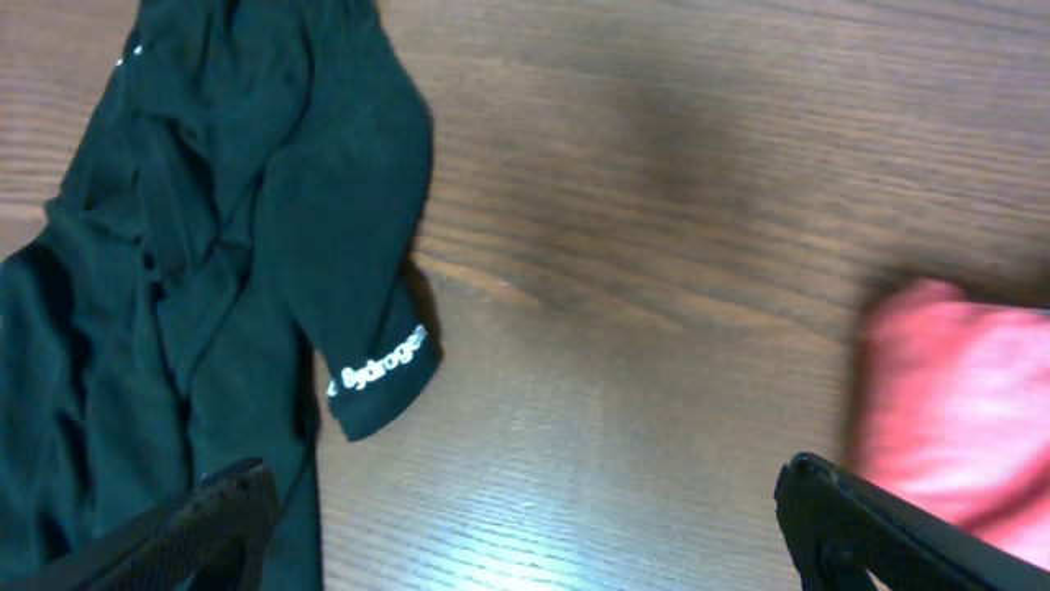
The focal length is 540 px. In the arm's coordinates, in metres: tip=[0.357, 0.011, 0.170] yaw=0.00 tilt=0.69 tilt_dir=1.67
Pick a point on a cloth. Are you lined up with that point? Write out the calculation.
Cloth: at (954, 437)
Where the gripper would land if lowered straight down: (554, 444)
Gap right in the image ≈ 0.170 m
Gap up in the image ≈ 0.006 m
Image right, in the arm's axes = (cos(yaw), sin(yaw)) = (cos(0.00), sin(0.00)) = (1.000, 0.000)
Image up, in the arm's axes = (-sin(yaw), cos(yaw)) = (0.000, 1.000)
Move = gap right × image right + gap up × image up = 0.170 × (1.000, 0.000) + 0.006 × (0.000, 1.000) = (0.170, 0.006) m
New position = tip + move = (0.357, 0.011) + (0.170, 0.006) = (0.527, 0.017) m
Length of the move = √(0.170² + 0.006²) = 0.170 m
Lined up (within 0.02 m)? 0.170 ≥ 0.02, so no
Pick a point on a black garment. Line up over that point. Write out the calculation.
Black garment: at (217, 251)
Where the gripper would land if lowered straight down: (554, 444)
Gap right in the image ≈ -0.178 m
Gap up in the image ≈ 0.096 m
Image right, in the arm's axes = (cos(yaw), sin(yaw)) = (cos(0.00), sin(0.00)) = (1.000, 0.000)
Image up, in the arm's axes = (-sin(yaw), cos(yaw)) = (0.000, 1.000)
Move = gap right × image right + gap up × image up = -0.178 × (1.000, 0.000) + 0.096 × (0.000, 1.000) = (-0.178, 0.096) m
New position = tip + move = (0.357, 0.011) + (-0.178, 0.096) = (0.179, 0.107) m
Length of the move = √((-0.178)² + 0.096²) = 0.202 m
Lined up before moving (within 0.02 m)? 0.202 ≥ 0.02, so no
